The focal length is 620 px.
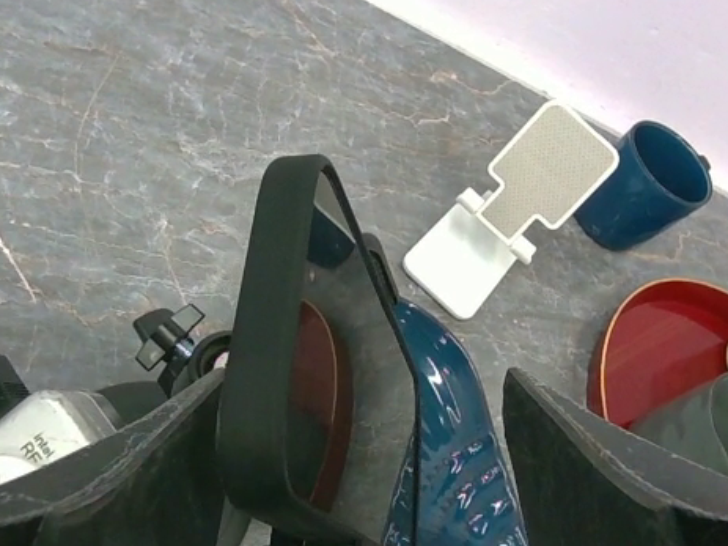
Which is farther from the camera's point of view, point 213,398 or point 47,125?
point 47,125

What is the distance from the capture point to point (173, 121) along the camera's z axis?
0.437 metres

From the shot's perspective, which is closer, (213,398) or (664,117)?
(213,398)

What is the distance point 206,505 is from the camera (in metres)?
0.118

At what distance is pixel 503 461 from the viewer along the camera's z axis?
371mm

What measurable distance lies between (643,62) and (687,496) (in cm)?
66.0

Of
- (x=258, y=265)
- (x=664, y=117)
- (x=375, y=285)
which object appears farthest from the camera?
(x=664, y=117)

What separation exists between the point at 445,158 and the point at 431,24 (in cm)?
17.6

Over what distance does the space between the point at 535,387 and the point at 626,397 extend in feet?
1.291

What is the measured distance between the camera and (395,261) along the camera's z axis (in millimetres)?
452

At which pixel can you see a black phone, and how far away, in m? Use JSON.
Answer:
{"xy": [290, 373], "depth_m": 0.098}

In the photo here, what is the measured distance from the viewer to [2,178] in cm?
36.6

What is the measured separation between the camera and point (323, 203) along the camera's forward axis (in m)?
0.129

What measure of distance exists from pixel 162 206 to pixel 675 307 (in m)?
0.445

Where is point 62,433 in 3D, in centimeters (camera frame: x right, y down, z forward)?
(-6.6, 3.5, 13.4)

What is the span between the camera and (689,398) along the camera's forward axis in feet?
1.316

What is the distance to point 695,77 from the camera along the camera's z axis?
0.633 meters

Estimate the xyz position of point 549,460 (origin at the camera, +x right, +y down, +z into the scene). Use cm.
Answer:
(3.3, 3.3, 10.8)
